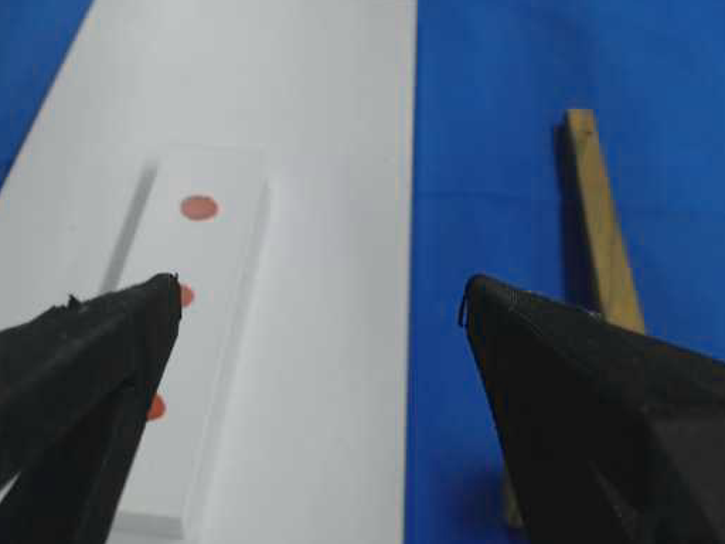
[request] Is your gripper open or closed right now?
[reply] It is open.
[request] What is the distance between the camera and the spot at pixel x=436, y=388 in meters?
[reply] 0.424 m
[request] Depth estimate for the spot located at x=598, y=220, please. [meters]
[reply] 0.494 m
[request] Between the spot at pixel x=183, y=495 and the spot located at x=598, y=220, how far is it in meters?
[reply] 0.269 m
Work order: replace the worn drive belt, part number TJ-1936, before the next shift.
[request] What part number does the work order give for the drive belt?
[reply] The work order gives the part number TJ-1936.
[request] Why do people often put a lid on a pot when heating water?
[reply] A lid keeps heat and steam in, so the water boils sooner.
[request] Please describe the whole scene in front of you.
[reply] Two dark gripper fingers reach in from the lower left and lower right. On the left, a pale rectangular block with reddish dots rests on a white surface. On the right, a blue surface holds a long, thin piece that looks like wood, partly hidden behind a finger.
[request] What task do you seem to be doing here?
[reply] It isn't certain, but I may be about to pick up or move something on the table, with nothing clearly held yet.
